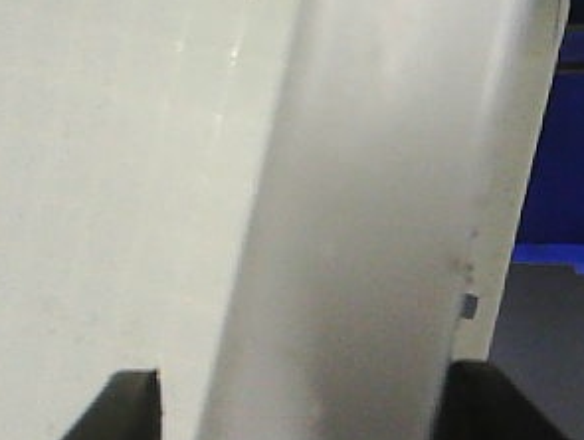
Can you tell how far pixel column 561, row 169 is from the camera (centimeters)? 102.7 centimeters.
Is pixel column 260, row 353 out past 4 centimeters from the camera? yep
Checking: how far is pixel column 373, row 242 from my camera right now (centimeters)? I'd say 8.5 centimeters.
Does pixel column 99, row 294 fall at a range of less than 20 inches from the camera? yep
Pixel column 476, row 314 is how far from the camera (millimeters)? Looks like 175 millimeters.
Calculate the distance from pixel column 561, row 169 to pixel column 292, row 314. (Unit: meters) Roughly 0.983 meters.
